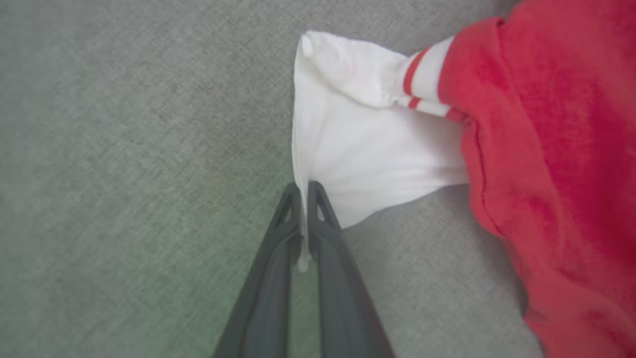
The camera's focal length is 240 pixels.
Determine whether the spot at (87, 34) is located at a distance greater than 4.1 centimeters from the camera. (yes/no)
Yes.
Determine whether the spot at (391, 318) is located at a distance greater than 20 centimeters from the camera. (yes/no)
No.
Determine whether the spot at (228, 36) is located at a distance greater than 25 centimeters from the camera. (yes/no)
No.
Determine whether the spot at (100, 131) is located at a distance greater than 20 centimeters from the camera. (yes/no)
No.
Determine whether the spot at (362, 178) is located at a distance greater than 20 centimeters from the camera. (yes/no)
No.
